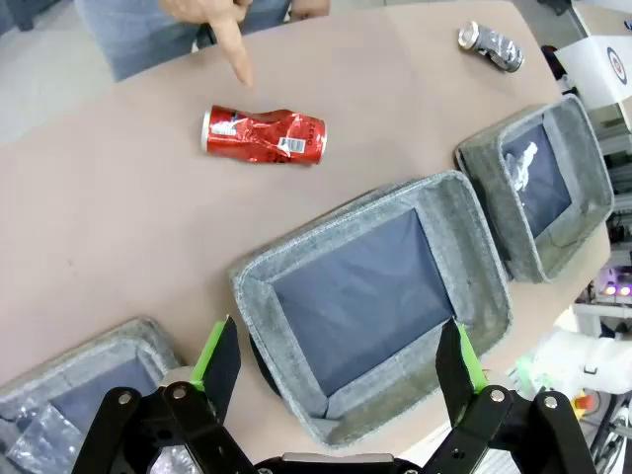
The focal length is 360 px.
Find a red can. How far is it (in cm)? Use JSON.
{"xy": [279, 135], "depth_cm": 37.6}
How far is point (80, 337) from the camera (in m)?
0.319
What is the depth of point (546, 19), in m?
1.796
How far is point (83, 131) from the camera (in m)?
0.329
